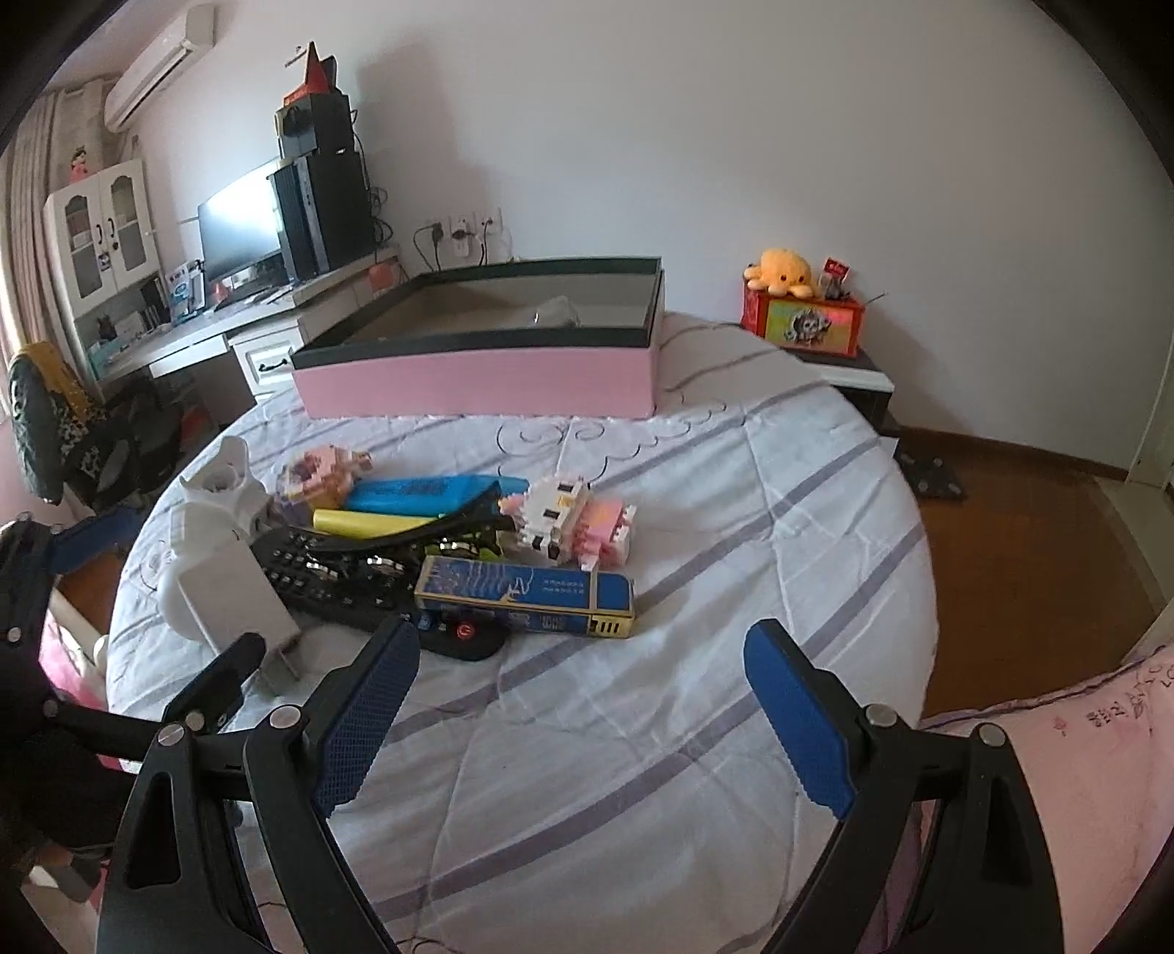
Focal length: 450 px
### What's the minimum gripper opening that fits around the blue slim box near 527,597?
approx. 23 mm

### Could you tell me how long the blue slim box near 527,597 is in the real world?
approx. 78 mm

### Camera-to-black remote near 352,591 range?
approx. 171 mm

